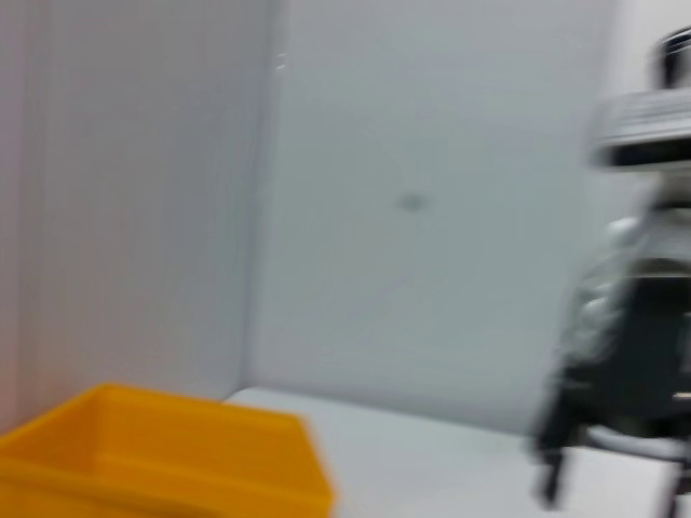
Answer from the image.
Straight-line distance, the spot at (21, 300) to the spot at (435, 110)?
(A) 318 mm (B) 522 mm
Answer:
B
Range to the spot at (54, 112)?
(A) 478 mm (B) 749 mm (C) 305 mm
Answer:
A
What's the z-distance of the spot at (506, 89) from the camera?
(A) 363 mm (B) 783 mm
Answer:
B
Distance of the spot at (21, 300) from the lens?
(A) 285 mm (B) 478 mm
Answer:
B
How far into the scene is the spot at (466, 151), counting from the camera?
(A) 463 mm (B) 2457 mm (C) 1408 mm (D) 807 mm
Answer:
D
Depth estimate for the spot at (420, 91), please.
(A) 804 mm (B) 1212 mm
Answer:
A
